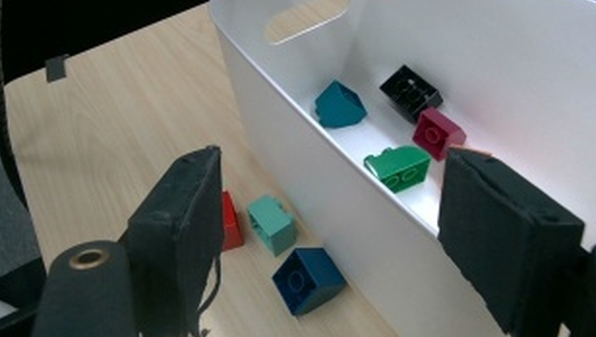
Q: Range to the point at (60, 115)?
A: 43.1 centimeters
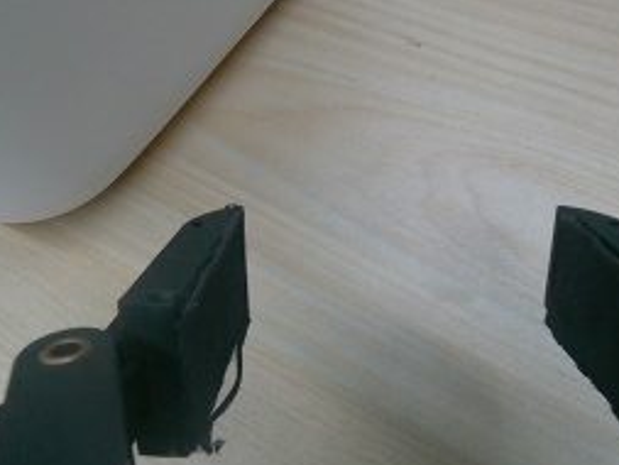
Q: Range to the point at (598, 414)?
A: 11.9 centimeters
